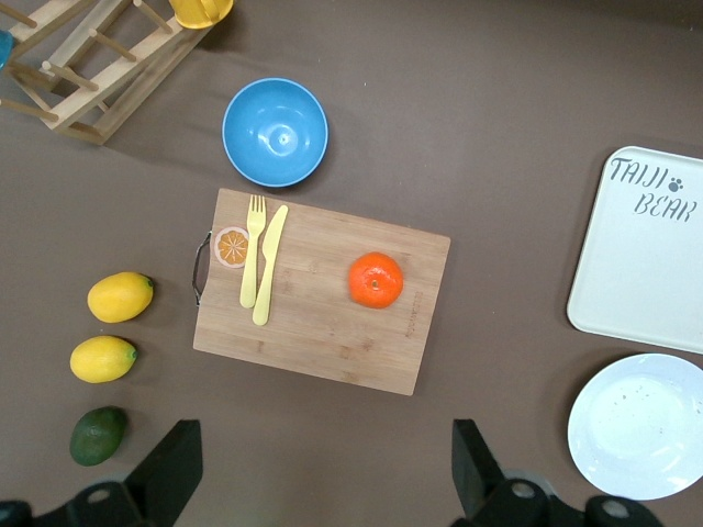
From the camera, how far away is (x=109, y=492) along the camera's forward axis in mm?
105

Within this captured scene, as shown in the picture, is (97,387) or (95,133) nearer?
(95,133)

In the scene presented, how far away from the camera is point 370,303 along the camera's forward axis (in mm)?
553

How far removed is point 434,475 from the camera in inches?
25.46

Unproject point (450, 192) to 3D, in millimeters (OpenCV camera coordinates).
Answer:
(134, -106, 595)

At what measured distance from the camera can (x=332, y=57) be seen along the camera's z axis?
57.5cm

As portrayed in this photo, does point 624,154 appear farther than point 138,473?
Yes

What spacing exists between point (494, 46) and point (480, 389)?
48.3cm

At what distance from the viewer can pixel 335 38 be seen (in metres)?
0.572

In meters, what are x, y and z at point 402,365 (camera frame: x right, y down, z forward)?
(0.069, 0.140, 0.615)

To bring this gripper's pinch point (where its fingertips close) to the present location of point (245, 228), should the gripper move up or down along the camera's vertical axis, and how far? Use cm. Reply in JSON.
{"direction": "up", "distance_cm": 11.7}

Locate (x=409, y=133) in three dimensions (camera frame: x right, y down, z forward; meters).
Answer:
(0.075, -0.186, 0.586)

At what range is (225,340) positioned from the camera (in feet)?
2.021

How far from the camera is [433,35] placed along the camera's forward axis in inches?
22.43

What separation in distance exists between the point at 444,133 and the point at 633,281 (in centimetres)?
34.3

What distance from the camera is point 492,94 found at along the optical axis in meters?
0.578

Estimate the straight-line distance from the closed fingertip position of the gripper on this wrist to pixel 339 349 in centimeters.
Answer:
45.4

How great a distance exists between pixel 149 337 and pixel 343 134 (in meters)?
0.409

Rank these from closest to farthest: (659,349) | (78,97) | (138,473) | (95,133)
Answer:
(138,473) → (78,97) → (95,133) → (659,349)

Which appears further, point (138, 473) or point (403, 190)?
point (403, 190)

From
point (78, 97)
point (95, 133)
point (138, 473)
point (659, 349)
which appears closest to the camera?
point (138, 473)

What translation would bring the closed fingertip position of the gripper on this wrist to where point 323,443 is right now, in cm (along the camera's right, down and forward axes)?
(-3.7, 20.3, 47.9)

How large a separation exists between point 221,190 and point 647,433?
0.718 m

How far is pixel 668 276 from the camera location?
1.971ft

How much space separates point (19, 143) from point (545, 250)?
75.9 cm

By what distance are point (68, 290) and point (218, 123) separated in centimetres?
33.0

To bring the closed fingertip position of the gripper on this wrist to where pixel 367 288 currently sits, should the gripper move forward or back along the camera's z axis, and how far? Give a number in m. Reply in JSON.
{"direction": "forward", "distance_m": 0.380}
